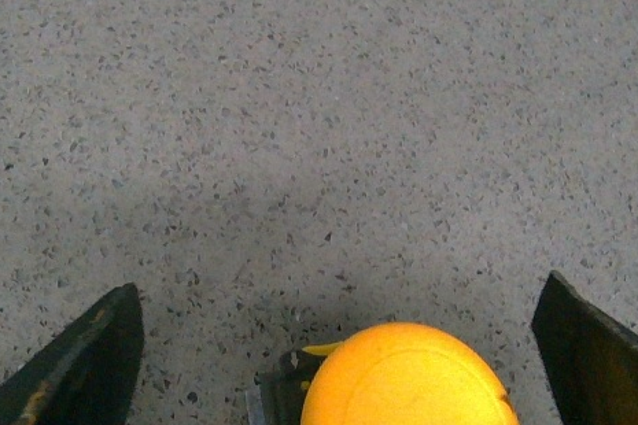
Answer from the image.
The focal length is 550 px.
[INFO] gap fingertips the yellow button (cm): 2.8
